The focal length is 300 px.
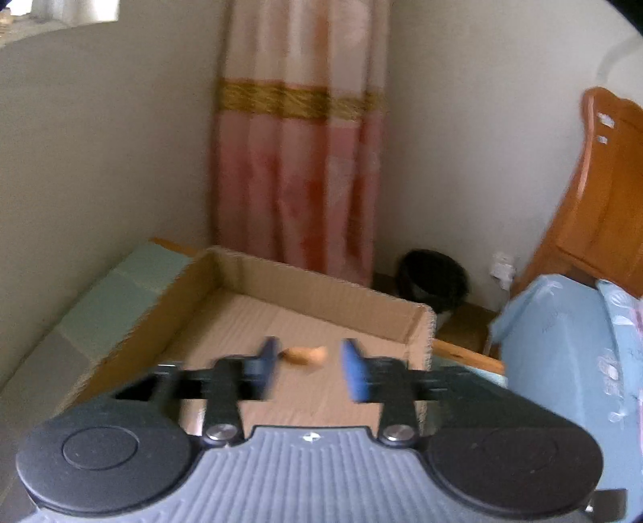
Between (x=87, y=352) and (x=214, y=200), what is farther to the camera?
(x=214, y=200)

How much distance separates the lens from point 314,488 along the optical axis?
0.041 m

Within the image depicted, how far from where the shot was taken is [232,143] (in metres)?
0.570

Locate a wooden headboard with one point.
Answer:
(607,181)

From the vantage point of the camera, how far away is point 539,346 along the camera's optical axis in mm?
619

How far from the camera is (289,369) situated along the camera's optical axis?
297 mm

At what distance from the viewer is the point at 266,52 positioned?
444 mm

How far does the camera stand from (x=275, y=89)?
48.7 centimetres

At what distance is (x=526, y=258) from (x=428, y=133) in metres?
0.590

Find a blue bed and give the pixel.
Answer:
(563,346)

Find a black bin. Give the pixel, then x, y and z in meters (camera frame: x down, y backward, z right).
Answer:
(434,282), at (0.021, -1.016, 0.444)

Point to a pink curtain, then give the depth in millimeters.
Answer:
(297, 181), 597 millimeters

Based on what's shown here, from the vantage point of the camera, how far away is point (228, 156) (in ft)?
1.929

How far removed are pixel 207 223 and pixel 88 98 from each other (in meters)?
0.434

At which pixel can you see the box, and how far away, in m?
(322, 298), 0.330 m

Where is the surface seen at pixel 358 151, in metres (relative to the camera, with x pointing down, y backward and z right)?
(-0.283, -0.634, 0.107)

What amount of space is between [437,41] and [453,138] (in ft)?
1.034

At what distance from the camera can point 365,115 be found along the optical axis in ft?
1.897

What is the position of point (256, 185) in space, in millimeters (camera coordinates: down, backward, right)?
(-192, -608, -116)

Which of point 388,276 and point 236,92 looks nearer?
point 236,92

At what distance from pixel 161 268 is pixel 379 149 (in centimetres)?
56.6

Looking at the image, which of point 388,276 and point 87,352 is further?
point 388,276
